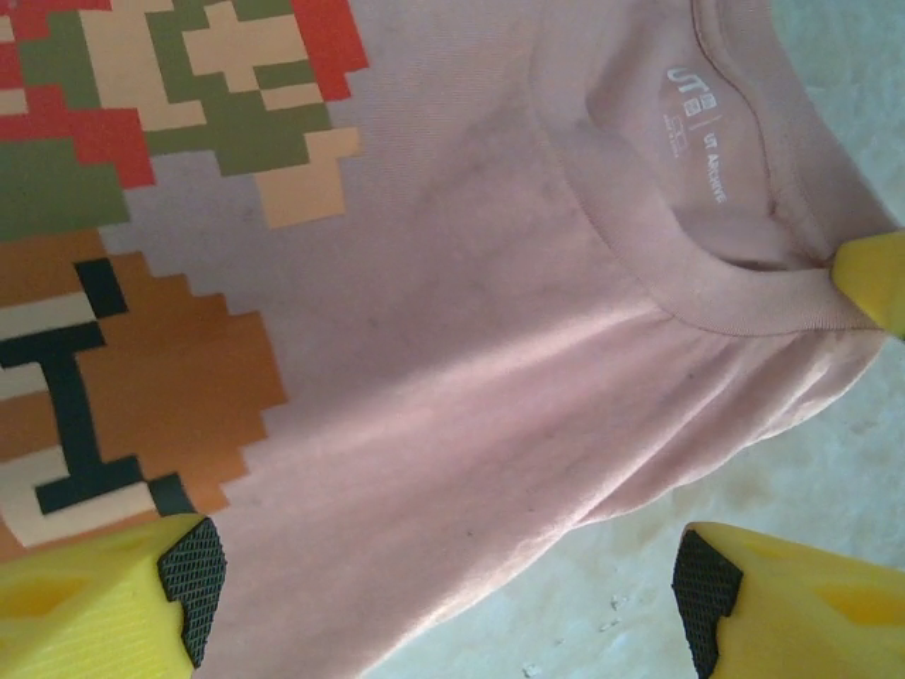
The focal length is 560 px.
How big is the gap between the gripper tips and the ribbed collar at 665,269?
0.138 meters
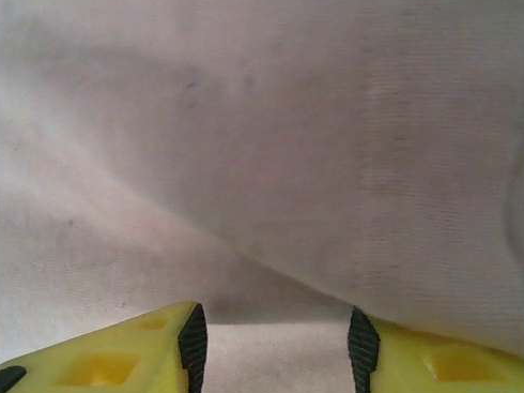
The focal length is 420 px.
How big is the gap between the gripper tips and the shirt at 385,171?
0.041 meters
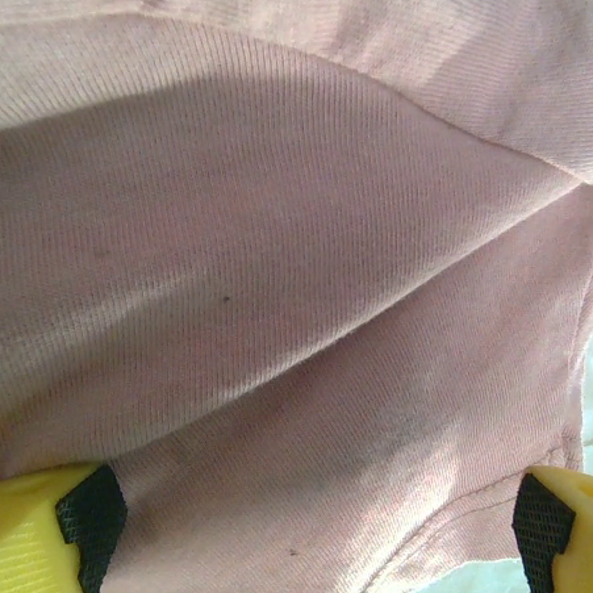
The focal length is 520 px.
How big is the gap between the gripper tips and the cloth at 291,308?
0.033 meters
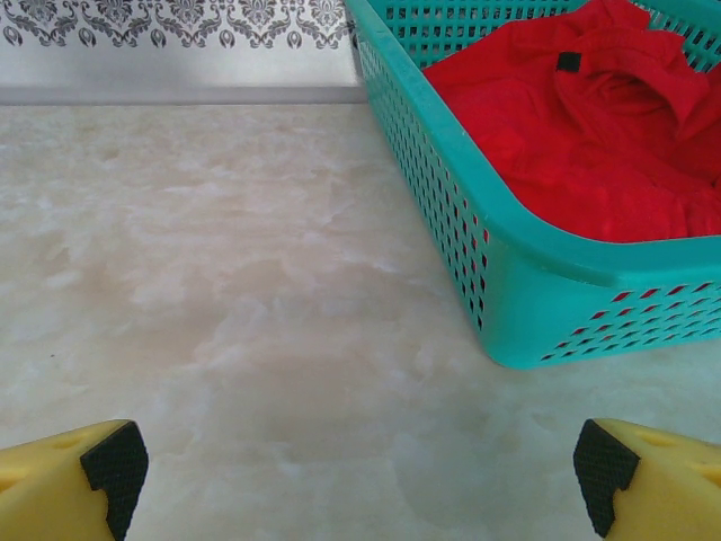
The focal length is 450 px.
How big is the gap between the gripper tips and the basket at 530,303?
0.087 meters
